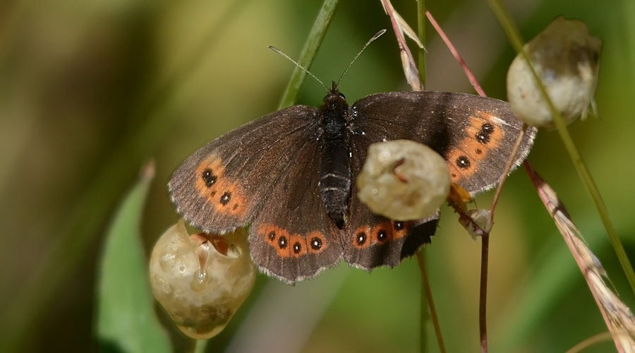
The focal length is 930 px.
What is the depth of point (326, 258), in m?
0.100
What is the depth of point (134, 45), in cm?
14.1
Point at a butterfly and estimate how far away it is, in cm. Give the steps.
Position in the image: (324, 173)
Opposite edges: (180, 212), (533, 130)
Apparent size = sqrt((533 - 180)^2 + (212 - 130)^2) = 362 px
True size ≈ 4.0 cm
Depth = focal length * true size / apparent size = 930 * 4.0 / 362 = 10.3 cm
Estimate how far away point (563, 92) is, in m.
0.077
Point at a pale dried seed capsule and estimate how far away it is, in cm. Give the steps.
Position in the image: (200, 277)
Opposite edges: (182, 219), (210, 337)
Apparent size = sqrt((210 - 182)^2 + (337 - 219)^2) = 121 px
True size ≈ 1.2 cm
Depth = focal length * true size / apparent size = 930 * 1.2 / 121 = 9.2 cm
